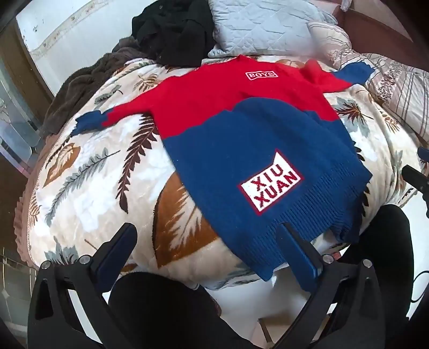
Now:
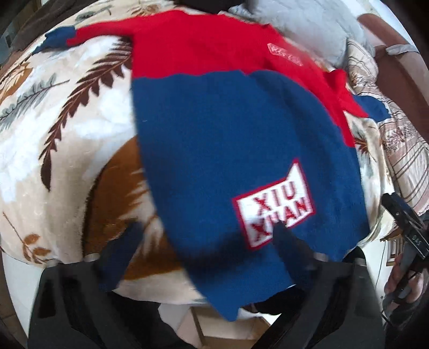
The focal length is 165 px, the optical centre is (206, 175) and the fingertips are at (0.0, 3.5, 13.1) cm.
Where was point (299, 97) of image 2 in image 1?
[270, 109]
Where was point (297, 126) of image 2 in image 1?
[273, 128]
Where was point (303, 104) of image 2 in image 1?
[273, 111]
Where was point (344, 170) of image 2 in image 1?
[317, 142]
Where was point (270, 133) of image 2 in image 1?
[254, 141]
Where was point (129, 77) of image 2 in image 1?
[160, 139]
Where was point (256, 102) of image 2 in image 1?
[240, 126]
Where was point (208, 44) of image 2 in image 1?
[201, 97]
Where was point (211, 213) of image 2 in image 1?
[227, 197]
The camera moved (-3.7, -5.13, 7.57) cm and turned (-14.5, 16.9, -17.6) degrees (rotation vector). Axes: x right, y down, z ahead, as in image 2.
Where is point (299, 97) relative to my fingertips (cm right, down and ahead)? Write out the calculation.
Match in image 1: (270, 109)
Lens distortion: too large to triangulate
Depth by eye ≈ 15.6 cm
Right of the camera ≈ 11.0 cm
Down from the camera ≈ -9.2 cm
Offset = (right, down, depth) - fingertips = (11.0, -9.2, 15.6) - (0.0, 3.5, 13.1) = (11.0, -12.7, 2.5) cm
Between the fingers? no
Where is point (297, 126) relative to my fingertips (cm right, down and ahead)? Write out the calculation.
Match in image 1: (273, 128)
Lens distortion: too large to triangulate
Depth by eye ≈ 14.8 cm
Right of the camera ≈ 9.6 cm
Down from the camera ≈ -5.1 cm
Offset = (right, down, depth) - fingertips = (9.6, -5.1, 14.8) - (0.0, 3.5, 13.1) = (9.6, -8.6, 1.7) cm
Between the fingers? no
